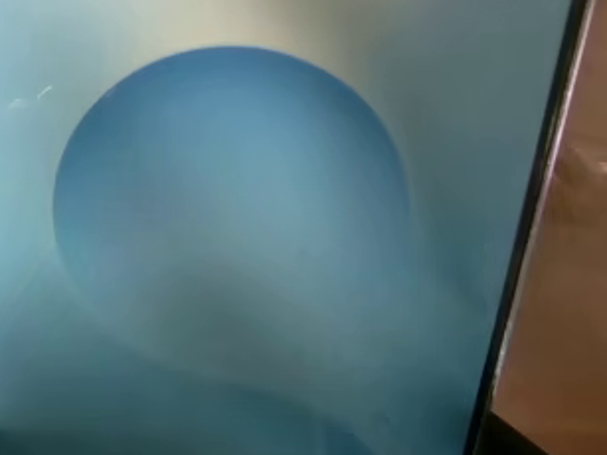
Question: Which is the closer of the two, the spot at pixel (287,44) or the spot at pixel (580,135)?
Answer: the spot at pixel (287,44)

Question: How far apart are the spot at pixel (133,105) and the spot at pixel (287,44) in real space, point to point? No need to be exact.
Answer: approx. 2 centimeters

Question: Depth ordering question: the spot at pixel (602,327) in front of the spot at pixel (441,194) relative to the camera?
Answer: no

Question: I'd like the distance from the camera to the spot at pixel (441,283). No need to be exact.
Answer: approx. 8 centimeters

Question: Work out how far the spot at pixel (52,372) is from the spot at pixel (441,283). No need to be exact.
Answer: approx. 5 centimeters

